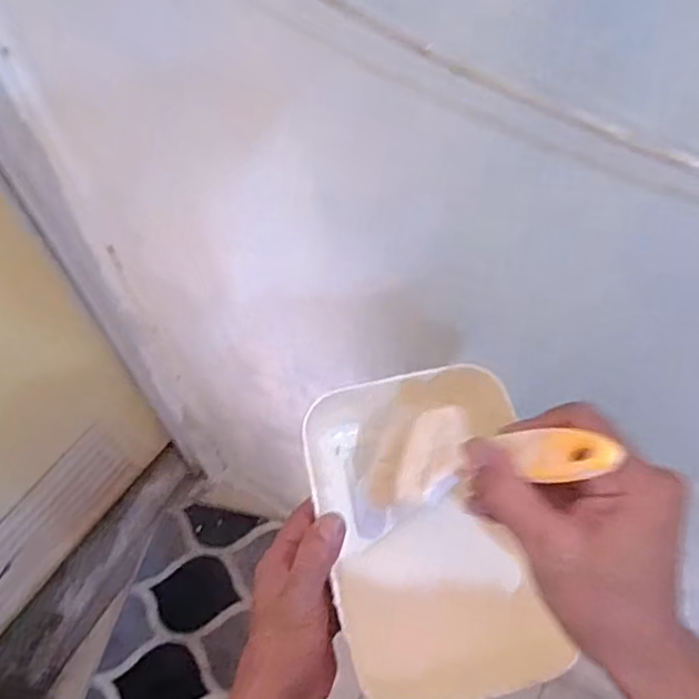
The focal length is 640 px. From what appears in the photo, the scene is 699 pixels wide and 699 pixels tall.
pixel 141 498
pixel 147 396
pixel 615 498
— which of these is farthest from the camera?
pixel 141 498

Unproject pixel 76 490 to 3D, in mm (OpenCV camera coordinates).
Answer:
(-509, 263, 1192)

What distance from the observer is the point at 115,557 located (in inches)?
51.86

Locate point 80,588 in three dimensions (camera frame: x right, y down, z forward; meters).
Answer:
(-0.533, 0.474, 1.270)

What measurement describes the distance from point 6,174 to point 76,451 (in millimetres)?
544

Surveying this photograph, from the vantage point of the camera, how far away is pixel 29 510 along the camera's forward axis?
1111 mm

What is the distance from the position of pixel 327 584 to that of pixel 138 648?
42.79 inches

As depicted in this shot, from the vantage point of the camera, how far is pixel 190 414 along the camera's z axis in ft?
4.13

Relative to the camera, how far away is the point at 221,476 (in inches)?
57.34

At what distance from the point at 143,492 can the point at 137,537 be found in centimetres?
9.6

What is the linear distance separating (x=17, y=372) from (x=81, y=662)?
629mm

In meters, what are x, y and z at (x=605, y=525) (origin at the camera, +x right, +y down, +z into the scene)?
(0.112, 0.077, 0.281)

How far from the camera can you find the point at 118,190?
78.8 cm

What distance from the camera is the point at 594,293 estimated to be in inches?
17.84

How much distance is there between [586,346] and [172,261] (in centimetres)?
56.3

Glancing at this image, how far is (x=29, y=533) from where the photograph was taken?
112.8 centimetres

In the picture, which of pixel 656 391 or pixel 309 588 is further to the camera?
pixel 656 391

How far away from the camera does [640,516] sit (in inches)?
10.92

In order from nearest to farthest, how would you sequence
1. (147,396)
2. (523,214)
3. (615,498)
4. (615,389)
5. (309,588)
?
(615,498)
(309,588)
(523,214)
(615,389)
(147,396)

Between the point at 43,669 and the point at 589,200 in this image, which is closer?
the point at 589,200

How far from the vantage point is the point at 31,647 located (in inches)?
47.50

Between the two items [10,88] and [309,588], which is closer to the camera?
[309,588]

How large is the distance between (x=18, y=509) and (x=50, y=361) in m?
0.27
